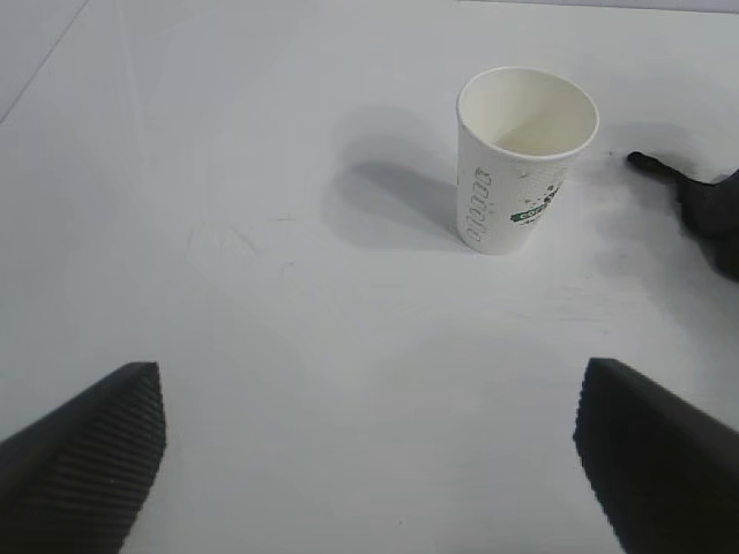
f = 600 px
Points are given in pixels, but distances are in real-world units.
### Distance from the spot at pixel (491, 66) to the spot at pixel (28, 338)?
0.462 metres.

### Distance from camera: which is greater, the spot at pixel (147, 96) or the spot at pixel (236, 477)?
The spot at pixel (147, 96).

### Depth of the spot at pixel (28, 338) from the viewer?
0.392 metres.

### Estimate the camera's range to the spot at pixel (642, 411).
0.099 metres.

### Not the pixel distance, the real one: how far is the spot at pixel (147, 96) from the spot at pixel (709, 136)?
0.505 metres.

### please estimate depth for the spot at pixel (709, 136)
0.530 metres.

### Which of these is closer to the viewer: the spot at pixel (385, 158) or the spot at pixel (491, 66)?
The spot at pixel (385, 158).

### Estimate the distance that separates the spot at pixel (642, 411) and the spot at pixel (385, 158).
0.424 metres.

